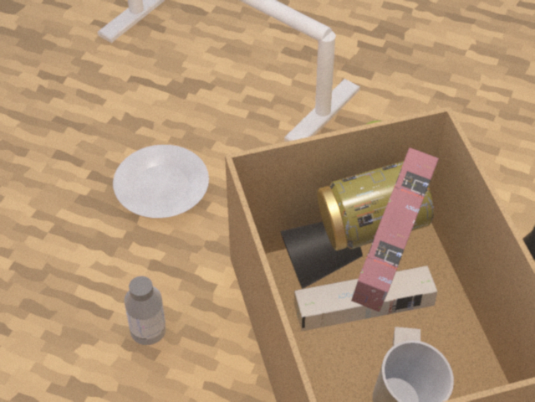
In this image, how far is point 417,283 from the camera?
55.66 inches

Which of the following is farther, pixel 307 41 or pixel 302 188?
pixel 307 41

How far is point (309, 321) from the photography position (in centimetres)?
139.3

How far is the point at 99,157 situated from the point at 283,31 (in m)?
0.398

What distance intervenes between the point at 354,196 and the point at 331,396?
25.8cm

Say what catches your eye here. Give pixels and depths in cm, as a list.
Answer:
- box (340, 307): 139.0 cm
- cup (315, 253): 137.5 cm

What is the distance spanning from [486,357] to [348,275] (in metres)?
0.217

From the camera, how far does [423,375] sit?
1323mm

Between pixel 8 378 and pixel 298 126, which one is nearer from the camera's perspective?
pixel 8 378

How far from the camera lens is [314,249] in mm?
1375

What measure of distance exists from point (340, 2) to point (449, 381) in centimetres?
79.1

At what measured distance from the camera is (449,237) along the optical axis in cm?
146.0

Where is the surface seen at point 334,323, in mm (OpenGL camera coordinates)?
(90, -163, -1411)

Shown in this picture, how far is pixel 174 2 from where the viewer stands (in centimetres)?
183.1

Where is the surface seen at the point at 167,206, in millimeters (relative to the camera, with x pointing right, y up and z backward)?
(-145, -8, -1538)

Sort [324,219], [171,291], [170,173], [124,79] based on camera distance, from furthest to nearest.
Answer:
1. [124,79]
2. [170,173]
3. [171,291]
4. [324,219]

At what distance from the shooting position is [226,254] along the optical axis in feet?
4.898

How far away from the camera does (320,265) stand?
1.379 m
